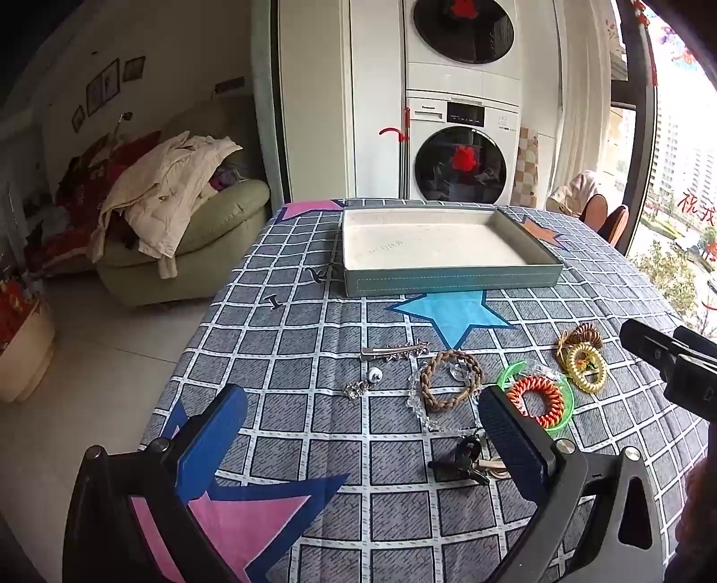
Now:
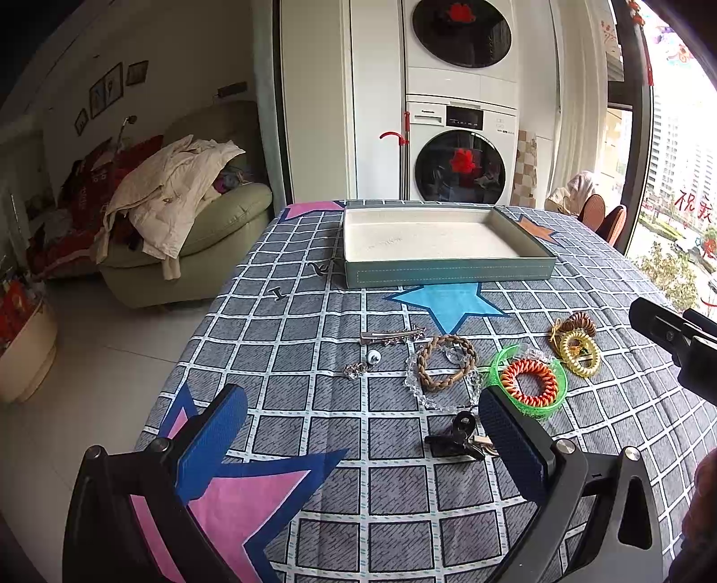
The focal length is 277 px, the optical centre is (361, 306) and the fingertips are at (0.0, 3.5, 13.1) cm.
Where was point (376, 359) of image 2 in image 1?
[377, 377]
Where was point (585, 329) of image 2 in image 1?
[591, 342]
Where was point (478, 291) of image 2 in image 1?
[483, 300]
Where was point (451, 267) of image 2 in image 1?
[456, 275]
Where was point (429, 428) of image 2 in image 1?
[432, 451]
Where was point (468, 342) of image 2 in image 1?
[473, 358]
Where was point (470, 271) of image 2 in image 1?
[475, 278]
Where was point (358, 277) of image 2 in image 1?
[358, 285]
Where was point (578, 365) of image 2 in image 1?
[584, 380]
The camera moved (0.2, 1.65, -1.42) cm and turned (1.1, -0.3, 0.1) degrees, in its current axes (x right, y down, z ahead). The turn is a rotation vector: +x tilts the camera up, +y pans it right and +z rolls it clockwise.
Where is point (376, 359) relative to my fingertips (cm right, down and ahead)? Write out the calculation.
Same point in image 1: (377, 377)
Lens distortion: small
Without the rotation = (377, 377) rotated by (-1.1, 0.3, -0.1) degrees = (379, 383)
Disparity in y = 383 − 359 = 24 px
Pixels from centre = 383 − 306 = 77 px
Depth = (focal length × move down − pixels from centre × move ahead) / disparity = (277 × 1.65 − 77 × (-1.42)) / 24 = (457.05 − (-109.34)) / 24 = 566.39 / 24 = 23.6 cm
Right of the camera = (x − centre x) × depth / focal length = (376 − 361) × 23.6 / 277 = 1.3 cm
Down from the camera = (y − centre y) × depth / focal length = (359 − 306) × 23.6 / 277 = 4.5 cm
From the fingertips = (right, down, depth) − fingertips = (1.3, 4.5, 23.6) − (0.0, 3.5, 13.1) = (1.3, 1.0, 10.5) cm
If I closed now, would that point be between the fingertips? no
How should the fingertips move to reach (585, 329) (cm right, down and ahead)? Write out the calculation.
Same point in image 1: (591, 342)
Lens distortion: too large to triangulate
Depth ≈ 23.2 cm
Right of the camera ≈ 24.7 cm
Down from the camera ≈ 2.5 cm
From the fingertips = (right, down, depth) − fingertips = (24.7, 2.5, 23.2) − (0.0, 3.5, 13.1) = (24.7, -1.0, 10.1) cm
If I closed now, would that point be between the fingertips? no
